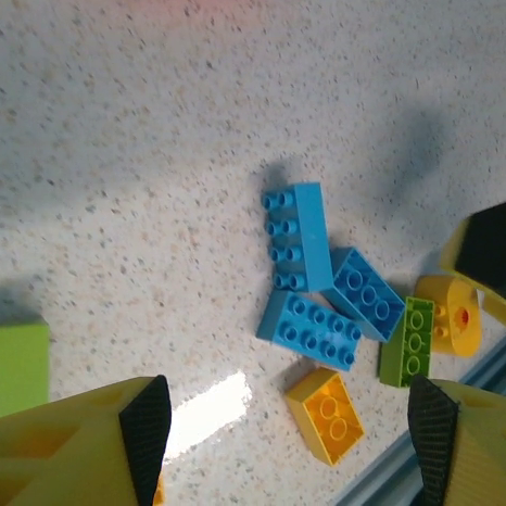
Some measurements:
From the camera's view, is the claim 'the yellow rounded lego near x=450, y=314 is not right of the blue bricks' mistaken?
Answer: Yes
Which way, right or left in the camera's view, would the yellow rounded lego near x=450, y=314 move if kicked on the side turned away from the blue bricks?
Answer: Left
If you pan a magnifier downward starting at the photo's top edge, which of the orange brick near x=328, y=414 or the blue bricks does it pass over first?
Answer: The blue bricks
